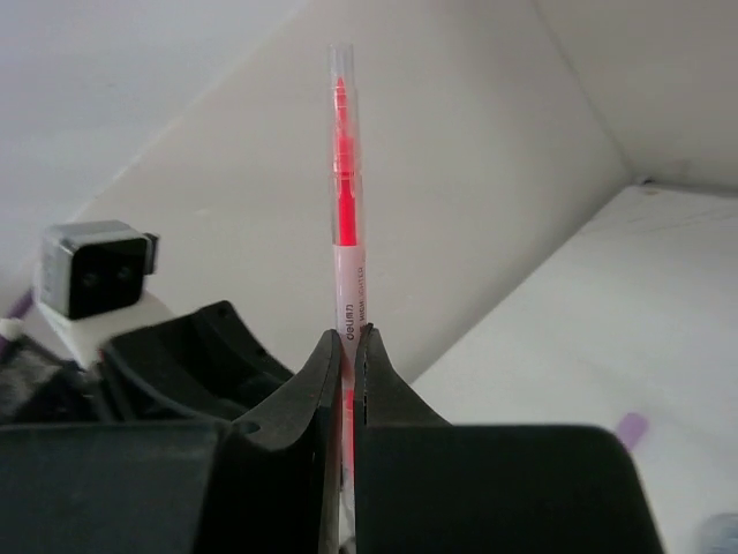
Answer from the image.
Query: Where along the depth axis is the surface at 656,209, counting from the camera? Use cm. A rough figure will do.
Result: 70 cm
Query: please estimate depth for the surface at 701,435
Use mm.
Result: 439 mm
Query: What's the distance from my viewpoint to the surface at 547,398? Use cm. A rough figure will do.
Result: 58 cm
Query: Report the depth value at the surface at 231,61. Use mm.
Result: 621 mm
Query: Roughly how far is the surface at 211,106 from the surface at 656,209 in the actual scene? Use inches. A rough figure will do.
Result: 27 in
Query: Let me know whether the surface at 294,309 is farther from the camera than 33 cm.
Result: yes
